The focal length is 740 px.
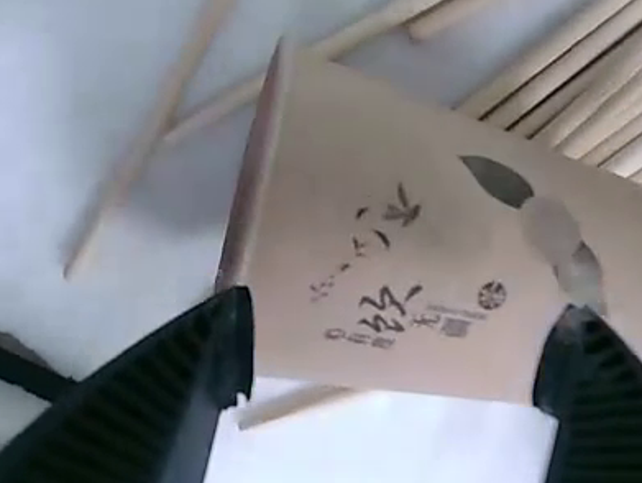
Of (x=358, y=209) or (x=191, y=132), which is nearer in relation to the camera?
(x=358, y=209)

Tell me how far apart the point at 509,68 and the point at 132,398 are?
14.4 centimetres

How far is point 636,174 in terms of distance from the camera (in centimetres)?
22.1

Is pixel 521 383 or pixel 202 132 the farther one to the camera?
pixel 202 132

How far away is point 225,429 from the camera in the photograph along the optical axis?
0.225m

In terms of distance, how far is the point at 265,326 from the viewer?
13.9 centimetres

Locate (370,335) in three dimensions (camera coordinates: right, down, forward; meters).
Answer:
(0.009, 0.018, 0.146)

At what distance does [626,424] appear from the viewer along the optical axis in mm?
101

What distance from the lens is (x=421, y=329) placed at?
14.8cm

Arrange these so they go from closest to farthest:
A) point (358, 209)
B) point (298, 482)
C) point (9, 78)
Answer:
point (358, 209) < point (9, 78) < point (298, 482)

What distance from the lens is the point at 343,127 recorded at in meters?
0.144

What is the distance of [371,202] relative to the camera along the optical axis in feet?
0.465

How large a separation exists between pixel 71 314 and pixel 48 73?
0.218 ft

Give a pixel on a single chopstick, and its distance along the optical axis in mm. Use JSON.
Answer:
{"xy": [201, 43], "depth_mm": 188}

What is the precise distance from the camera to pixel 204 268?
8.17 inches

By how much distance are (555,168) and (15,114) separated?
130mm

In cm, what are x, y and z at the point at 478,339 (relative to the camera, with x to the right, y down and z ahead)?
(3.1, 1.9, 15.3)

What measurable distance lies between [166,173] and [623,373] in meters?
0.126
